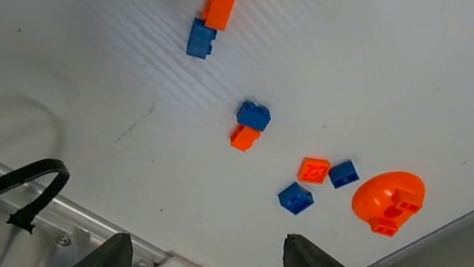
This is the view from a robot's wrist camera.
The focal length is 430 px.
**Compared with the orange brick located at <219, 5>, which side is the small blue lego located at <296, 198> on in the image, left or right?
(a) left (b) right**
b

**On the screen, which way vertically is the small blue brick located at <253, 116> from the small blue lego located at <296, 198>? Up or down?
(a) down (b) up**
b

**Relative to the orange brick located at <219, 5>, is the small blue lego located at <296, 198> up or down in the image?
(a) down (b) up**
a

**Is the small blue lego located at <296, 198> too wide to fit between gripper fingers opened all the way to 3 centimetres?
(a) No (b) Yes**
a

